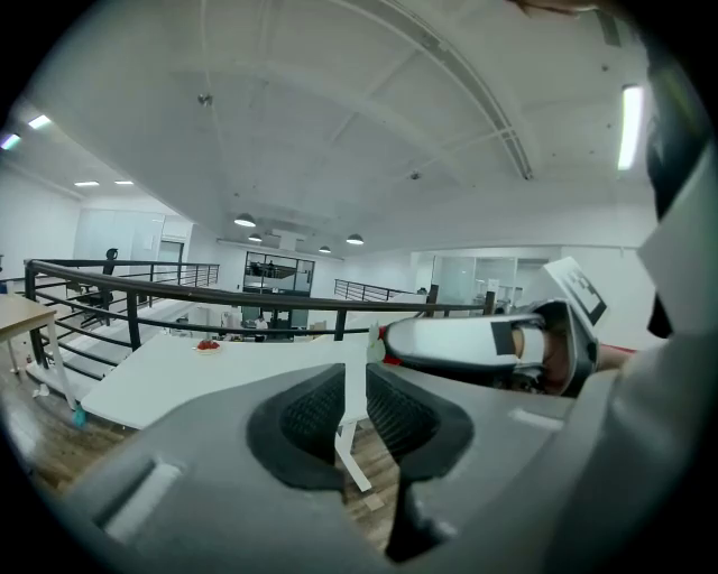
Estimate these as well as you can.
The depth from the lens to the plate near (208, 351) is 62 cm.
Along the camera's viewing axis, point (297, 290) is 719 cm out.
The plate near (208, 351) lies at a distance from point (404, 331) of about 95 cm.
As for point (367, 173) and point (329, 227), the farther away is point (329, 227).
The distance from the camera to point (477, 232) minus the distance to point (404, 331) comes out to 368 cm.
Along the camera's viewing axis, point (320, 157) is 318 cm out.
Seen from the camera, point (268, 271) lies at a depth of 692 cm.
